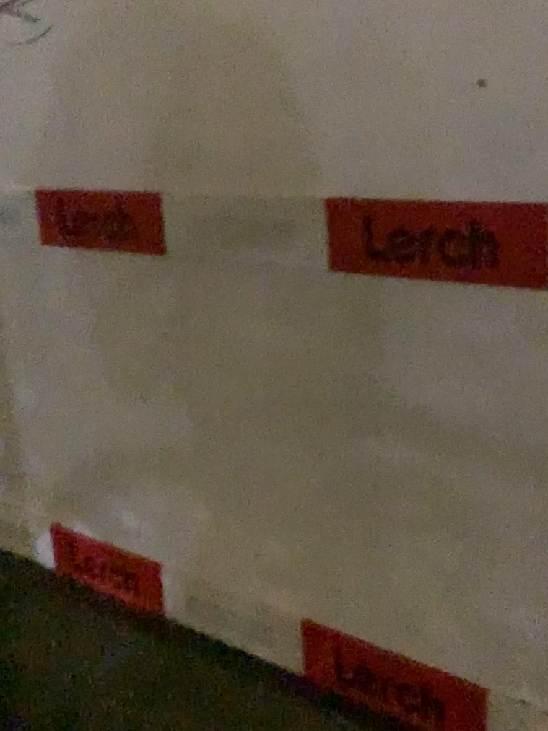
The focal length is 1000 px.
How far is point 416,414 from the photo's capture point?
1.98 meters

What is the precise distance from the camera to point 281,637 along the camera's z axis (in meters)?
2.40

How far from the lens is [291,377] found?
7.23 feet

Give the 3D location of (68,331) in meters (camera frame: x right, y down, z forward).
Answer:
(-0.55, -0.09, 2.73)

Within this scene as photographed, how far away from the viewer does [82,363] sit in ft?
8.96

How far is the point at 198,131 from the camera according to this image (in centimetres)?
221

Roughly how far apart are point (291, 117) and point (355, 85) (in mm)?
183

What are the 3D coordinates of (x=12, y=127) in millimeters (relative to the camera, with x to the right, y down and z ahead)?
(-696, -637, 2701)

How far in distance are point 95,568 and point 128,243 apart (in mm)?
977

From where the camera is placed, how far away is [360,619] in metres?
2.23

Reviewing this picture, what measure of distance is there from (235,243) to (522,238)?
729 millimetres

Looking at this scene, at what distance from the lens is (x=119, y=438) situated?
2701 mm

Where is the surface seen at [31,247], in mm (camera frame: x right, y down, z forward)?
(-656, -319, 2742)

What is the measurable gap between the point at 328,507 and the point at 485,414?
0.51 m

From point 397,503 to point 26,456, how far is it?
1422 millimetres

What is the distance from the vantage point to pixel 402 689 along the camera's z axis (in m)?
2.16

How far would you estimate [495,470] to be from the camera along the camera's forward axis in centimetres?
188
